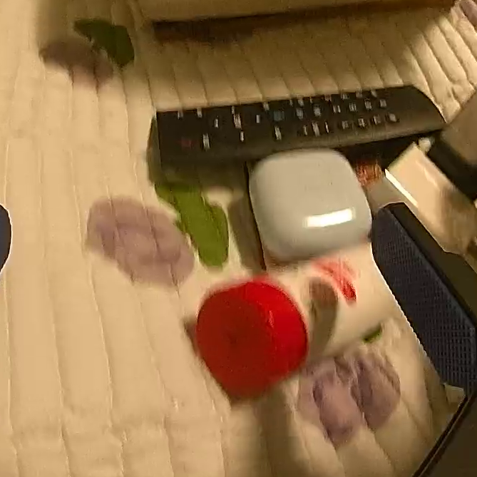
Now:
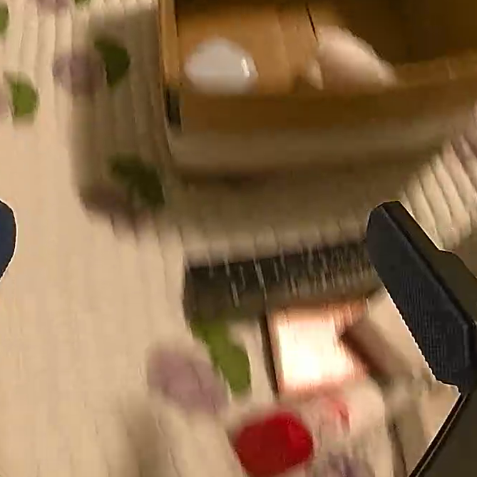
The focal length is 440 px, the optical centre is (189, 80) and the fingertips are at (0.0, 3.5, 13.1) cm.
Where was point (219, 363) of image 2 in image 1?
[186, 226]
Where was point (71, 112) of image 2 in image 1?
out of view
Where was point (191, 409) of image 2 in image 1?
[140, 273]
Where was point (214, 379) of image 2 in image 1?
[179, 241]
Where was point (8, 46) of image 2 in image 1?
out of view
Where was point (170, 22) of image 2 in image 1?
out of view
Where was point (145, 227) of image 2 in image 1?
[110, 78]
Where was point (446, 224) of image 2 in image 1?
[461, 81]
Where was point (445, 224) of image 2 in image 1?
[460, 81]
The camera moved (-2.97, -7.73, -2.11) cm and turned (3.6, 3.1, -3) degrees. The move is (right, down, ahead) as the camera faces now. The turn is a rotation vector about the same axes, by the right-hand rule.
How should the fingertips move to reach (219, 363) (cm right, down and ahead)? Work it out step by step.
In image 1: (186, 226)
Lens distortion: too large to triangulate
Depth ~ 19.6 cm
Right of the camera ~ 1.6 cm
Down from the camera ~ 14.9 cm
From the fingertips = (right, down, depth) - fingertips = (1.6, 14.9, 19.6) - (0.0, 3.5, 13.1) = (1.6, 11.4, 6.5) cm
Would the fingertips close on that exact spot? no
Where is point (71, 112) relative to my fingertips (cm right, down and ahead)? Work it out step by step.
In image 1: out of view, so can't triangulate
Depth ~ 30.4 cm
Right of the camera ~ -8.4 cm
Down from the camera ~ 2.3 cm
From the fingertips = (right, down, depth) - fingertips = (-8.4, 2.3, 30.4) - (0.0, 3.5, 13.1) = (-8.4, -1.2, 17.3) cm
Would the fingertips close on that exact spot? no
